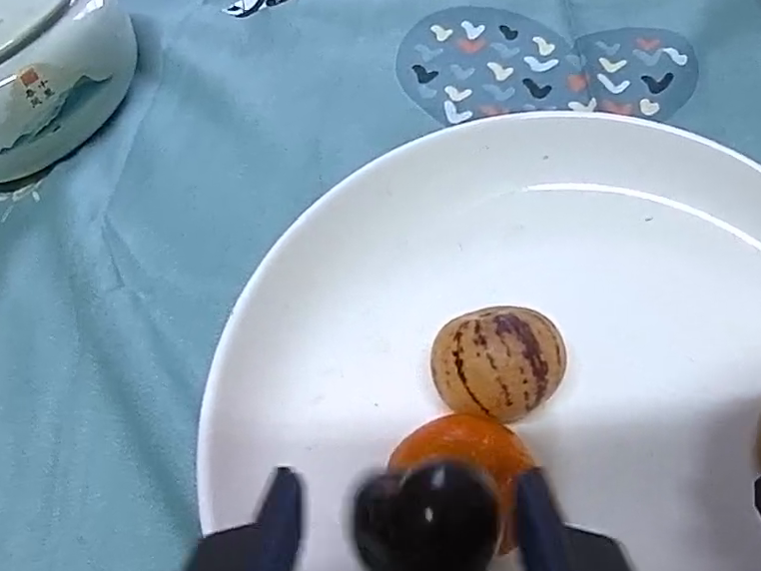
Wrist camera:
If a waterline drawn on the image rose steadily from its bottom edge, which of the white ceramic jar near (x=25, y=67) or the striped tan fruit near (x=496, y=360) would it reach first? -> the striped tan fruit
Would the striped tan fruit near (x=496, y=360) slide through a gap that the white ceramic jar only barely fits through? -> yes
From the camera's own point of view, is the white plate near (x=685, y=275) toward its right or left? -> right
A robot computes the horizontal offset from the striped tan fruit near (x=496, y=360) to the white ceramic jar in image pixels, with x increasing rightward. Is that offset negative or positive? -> negative
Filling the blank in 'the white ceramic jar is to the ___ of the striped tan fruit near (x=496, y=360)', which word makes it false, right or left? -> right
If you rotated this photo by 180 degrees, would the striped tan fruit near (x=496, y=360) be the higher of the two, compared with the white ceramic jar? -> yes
